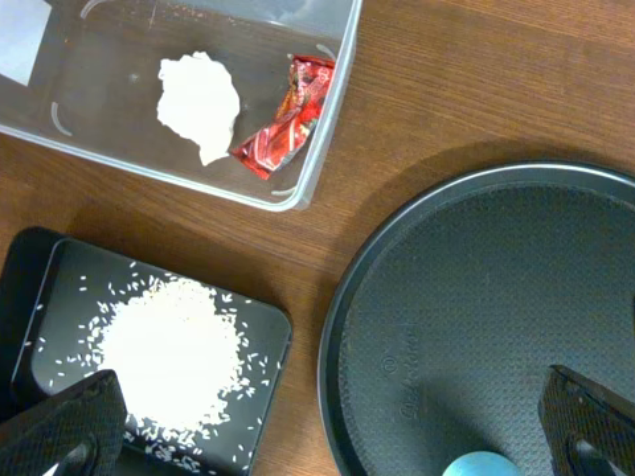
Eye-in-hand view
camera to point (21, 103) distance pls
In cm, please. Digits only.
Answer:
43.6
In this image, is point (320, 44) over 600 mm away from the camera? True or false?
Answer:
false
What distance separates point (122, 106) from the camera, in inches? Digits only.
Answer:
17.2
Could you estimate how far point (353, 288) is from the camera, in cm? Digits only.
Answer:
37.9
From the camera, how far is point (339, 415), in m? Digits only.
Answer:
0.375
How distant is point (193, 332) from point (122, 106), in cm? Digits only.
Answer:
23.6
